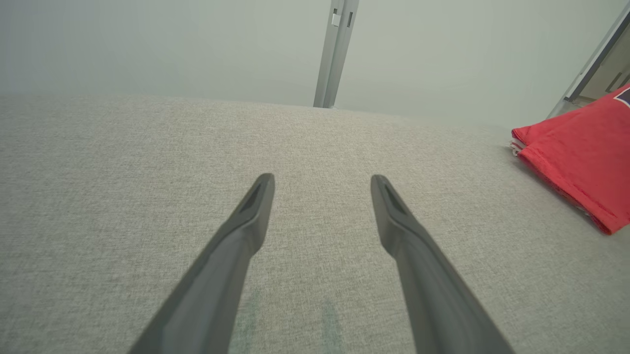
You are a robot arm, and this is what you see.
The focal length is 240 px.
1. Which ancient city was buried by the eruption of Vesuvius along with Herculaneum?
Pompeii
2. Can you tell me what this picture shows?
Two dark gripper fingers reach over a grey textured surface, with a folded red cloth to the right and a pale wall with a metal post behind.
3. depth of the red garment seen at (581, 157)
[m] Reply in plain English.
The camera is separated from the red garment seen at (581, 157) by 0.304 m.
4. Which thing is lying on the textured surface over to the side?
A folded red cloth
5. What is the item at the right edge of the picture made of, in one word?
Fabric
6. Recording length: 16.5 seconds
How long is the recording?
The recording is 16.5 seconds long.
